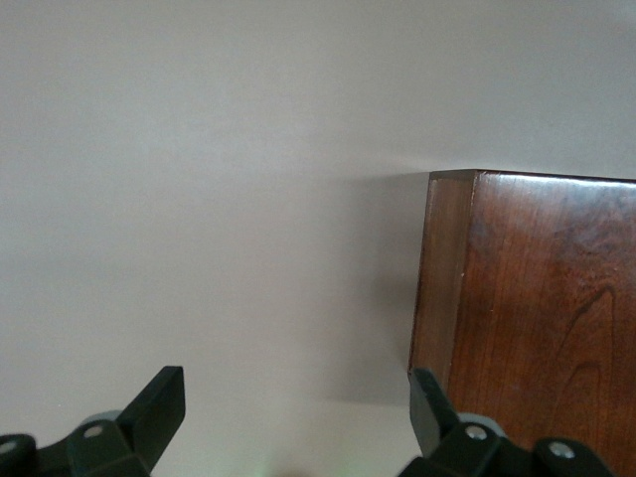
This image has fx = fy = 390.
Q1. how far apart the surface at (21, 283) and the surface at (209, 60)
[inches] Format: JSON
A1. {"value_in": 20.5}

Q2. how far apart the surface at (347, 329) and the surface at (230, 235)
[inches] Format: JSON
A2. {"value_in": 10.2}

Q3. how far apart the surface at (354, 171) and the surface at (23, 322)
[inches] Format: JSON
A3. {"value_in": 26.0}

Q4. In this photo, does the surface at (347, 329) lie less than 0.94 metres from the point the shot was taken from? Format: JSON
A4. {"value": true}

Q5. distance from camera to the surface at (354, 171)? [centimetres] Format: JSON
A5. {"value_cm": 62.3}

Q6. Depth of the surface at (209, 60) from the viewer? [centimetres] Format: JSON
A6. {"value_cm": 60.7}

